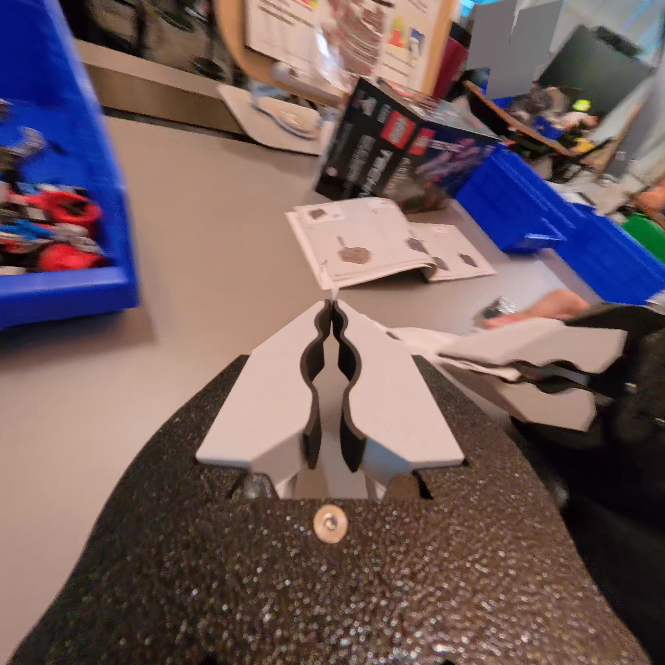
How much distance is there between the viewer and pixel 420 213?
21.99 inches

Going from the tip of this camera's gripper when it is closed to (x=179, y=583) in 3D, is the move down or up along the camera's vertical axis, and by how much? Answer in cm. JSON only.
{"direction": "down", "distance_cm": 5.3}

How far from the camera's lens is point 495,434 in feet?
0.232

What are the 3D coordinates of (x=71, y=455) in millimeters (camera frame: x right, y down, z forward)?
(-144, 68, 154)

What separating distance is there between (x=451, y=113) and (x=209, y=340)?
0.499 meters

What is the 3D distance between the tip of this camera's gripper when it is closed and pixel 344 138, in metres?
0.309

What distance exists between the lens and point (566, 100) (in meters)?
3.535

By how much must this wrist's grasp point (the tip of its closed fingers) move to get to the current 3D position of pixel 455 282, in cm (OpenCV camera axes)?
(20.3, -6.9, 30.7)

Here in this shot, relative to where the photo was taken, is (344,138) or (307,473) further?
(344,138)

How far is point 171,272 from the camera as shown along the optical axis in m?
0.243

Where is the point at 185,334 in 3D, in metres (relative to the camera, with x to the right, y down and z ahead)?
(-0.115, 0.001, 0.219)

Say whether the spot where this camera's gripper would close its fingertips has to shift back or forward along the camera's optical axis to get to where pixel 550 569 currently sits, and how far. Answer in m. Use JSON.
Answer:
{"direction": "back", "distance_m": 0.105}

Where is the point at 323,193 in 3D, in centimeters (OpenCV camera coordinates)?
(-1.3, -20.5, 41.0)

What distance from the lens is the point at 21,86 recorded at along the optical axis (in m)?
0.263

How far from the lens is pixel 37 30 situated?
0.243 meters

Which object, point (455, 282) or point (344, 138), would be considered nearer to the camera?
point (344, 138)

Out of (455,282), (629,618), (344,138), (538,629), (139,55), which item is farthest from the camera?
(139,55)

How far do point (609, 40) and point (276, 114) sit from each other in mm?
6676

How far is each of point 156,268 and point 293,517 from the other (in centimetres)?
25.3

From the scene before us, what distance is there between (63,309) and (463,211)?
730 millimetres

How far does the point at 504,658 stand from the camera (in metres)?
0.037

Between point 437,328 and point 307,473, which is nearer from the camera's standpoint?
point 307,473

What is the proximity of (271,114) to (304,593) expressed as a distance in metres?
0.621

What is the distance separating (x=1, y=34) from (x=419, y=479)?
0.450 metres

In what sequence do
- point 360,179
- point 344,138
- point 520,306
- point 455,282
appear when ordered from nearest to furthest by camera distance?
point 344,138 < point 360,179 < point 455,282 < point 520,306

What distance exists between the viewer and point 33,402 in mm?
159

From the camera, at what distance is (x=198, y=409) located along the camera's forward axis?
0.251 ft
